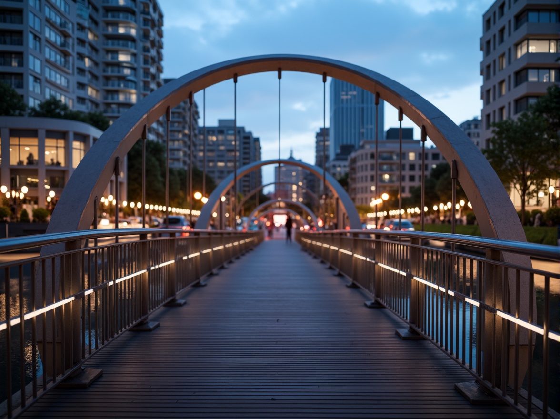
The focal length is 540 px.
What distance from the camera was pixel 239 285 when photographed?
10.8 meters

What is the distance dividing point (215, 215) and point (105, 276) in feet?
225

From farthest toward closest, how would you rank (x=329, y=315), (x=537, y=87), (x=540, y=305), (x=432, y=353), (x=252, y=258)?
(x=537, y=87) → (x=252, y=258) → (x=540, y=305) → (x=329, y=315) → (x=432, y=353)

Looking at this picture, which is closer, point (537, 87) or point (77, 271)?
point (77, 271)

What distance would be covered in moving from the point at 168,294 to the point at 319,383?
3.95 m

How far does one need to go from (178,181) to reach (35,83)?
25.5 metres

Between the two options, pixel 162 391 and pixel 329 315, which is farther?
pixel 329 315

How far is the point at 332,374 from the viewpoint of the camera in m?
4.21

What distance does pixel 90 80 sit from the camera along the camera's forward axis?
70.5m

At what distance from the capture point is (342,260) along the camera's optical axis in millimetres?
12750

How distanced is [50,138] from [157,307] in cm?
1618

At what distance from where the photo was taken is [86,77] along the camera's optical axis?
67688 mm

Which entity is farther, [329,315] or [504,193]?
[329,315]

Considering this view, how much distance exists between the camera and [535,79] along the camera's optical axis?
37906mm

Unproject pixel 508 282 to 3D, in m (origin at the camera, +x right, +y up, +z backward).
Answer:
(1.49, -0.47, -3.54)

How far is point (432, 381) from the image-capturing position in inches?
160

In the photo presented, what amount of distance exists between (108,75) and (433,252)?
244 ft

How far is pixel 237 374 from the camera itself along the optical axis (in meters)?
4.19

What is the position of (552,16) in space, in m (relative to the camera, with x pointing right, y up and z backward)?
(16.23, 11.49, -32.38)

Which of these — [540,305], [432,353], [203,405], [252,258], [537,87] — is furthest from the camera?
[537,87]

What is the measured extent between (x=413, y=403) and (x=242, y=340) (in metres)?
2.24

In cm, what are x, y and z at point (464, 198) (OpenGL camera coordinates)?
(1765, 103, -5206)

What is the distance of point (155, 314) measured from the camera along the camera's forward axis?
7.12 metres
